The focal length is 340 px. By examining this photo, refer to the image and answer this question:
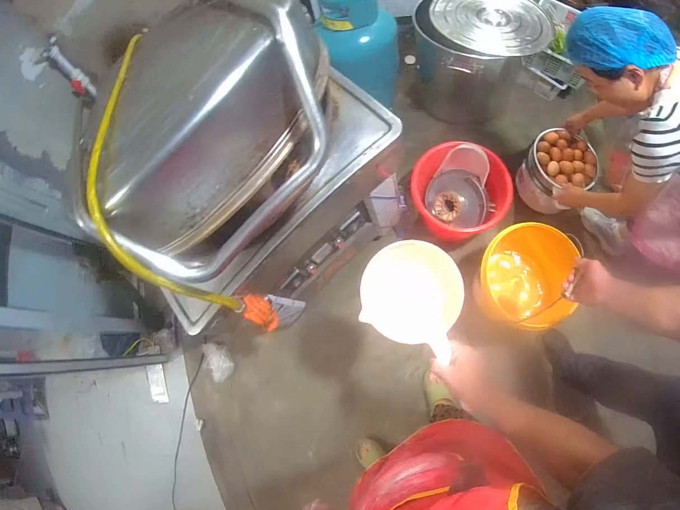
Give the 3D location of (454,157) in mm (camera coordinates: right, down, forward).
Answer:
(375, -342, 1096)

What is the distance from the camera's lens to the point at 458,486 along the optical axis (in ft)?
1.124

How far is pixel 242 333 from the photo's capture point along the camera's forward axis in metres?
1.350

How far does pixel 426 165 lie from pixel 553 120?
794 millimetres

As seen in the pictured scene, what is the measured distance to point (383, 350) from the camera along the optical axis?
1.184 m

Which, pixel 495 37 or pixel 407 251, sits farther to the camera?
pixel 495 37

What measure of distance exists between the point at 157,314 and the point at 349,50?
1.297 m

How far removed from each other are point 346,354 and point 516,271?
2.314 feet

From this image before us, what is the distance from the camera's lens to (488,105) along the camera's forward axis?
1.317 meters

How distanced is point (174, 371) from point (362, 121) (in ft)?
4.328

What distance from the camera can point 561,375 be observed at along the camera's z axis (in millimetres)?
1024

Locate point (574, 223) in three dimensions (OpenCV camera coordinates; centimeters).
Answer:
(98.2, -15.4, 120.8)

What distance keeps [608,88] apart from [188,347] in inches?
64.76

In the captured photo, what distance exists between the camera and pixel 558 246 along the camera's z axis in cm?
87.9

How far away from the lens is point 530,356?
3.557 ft

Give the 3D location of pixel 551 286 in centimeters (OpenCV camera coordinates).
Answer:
(69.9, 9.8, 98.6)

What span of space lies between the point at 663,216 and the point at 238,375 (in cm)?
166.9

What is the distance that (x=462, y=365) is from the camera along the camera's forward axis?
449mm

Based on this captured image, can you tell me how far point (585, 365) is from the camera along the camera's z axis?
2.964ft
